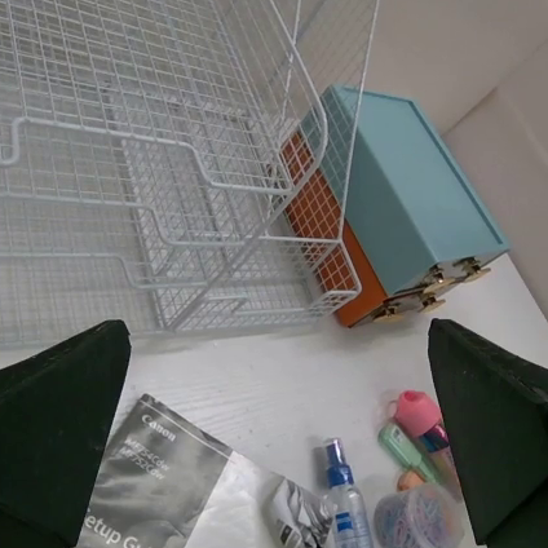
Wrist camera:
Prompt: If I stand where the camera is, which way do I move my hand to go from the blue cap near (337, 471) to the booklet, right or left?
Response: left

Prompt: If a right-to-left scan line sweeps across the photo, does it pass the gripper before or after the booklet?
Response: before

